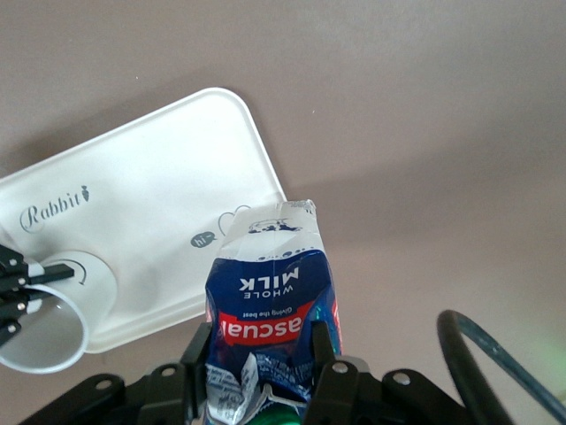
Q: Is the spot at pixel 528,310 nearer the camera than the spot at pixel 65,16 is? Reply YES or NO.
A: NO
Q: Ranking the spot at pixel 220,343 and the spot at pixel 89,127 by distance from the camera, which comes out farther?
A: The spot at pixel 89,127
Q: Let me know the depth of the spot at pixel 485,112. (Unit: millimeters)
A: 350mm
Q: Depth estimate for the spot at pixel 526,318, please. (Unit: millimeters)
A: 432mm
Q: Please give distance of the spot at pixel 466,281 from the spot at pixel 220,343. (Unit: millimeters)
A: 370mm
